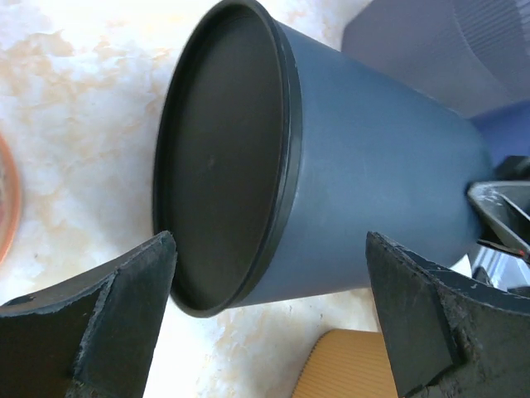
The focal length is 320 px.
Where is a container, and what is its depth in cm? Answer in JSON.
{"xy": [293, 151], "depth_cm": 16.4}
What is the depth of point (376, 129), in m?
0.205
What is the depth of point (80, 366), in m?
0.076
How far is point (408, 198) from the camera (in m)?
0.220
